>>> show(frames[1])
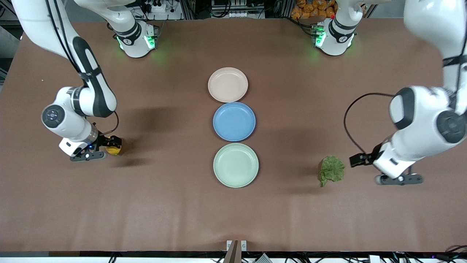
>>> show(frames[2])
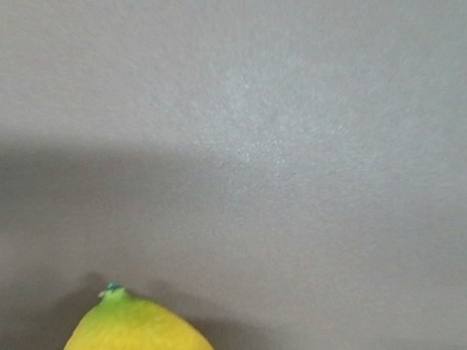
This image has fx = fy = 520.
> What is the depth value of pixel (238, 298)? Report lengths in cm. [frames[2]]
19.7 cm
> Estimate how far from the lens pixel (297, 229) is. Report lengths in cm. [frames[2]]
19.8 cm
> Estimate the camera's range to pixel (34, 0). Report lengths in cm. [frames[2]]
17.6 cm
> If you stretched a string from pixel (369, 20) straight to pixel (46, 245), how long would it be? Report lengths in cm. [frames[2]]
14.3 cm
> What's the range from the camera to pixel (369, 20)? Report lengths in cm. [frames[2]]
19.5 cm
